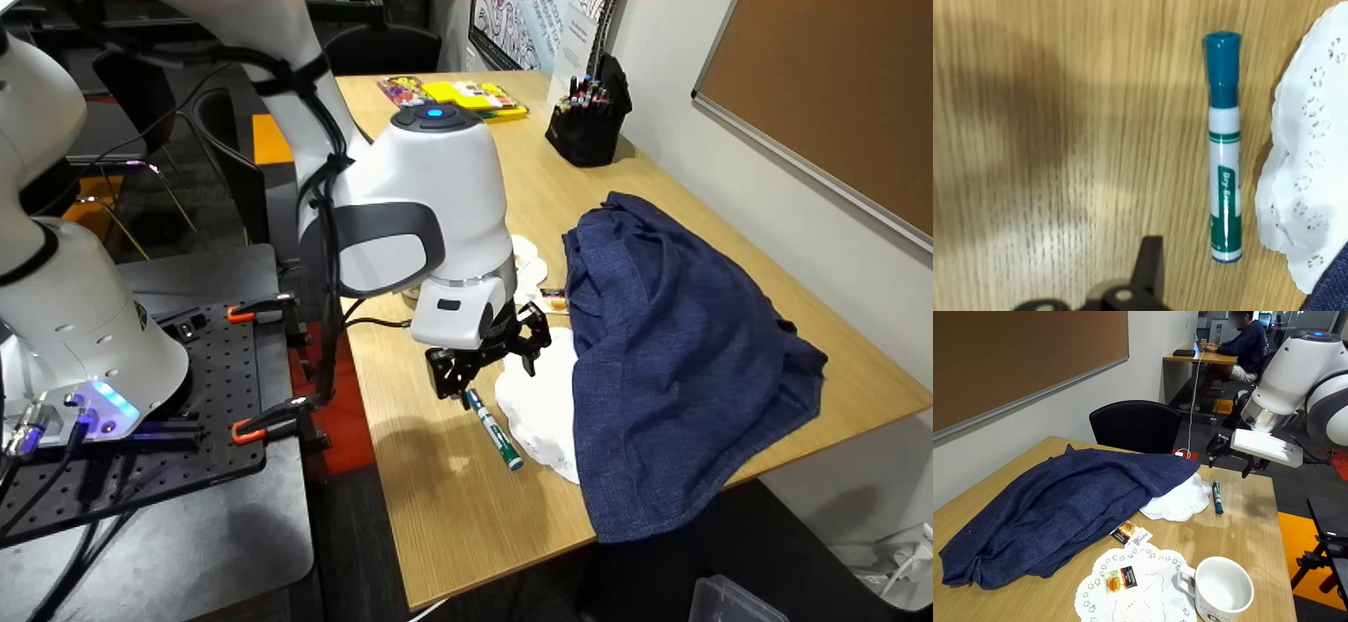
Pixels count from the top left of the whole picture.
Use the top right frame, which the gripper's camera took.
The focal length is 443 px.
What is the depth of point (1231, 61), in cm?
20.6
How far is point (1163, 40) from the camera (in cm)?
21.0
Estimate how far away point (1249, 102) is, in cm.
23.6
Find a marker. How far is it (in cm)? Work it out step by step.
Pixel: (1224, 165)
Edge pixels: (1209, 147), (1240, 147)
Size in the image = 1240 − 1209 = 31 px
Physical size ≈ 1.6 cm
Depth = focal length × physical size ÷ size in the image = 443 × 1.6 ÷ 31 = 22.9 cm
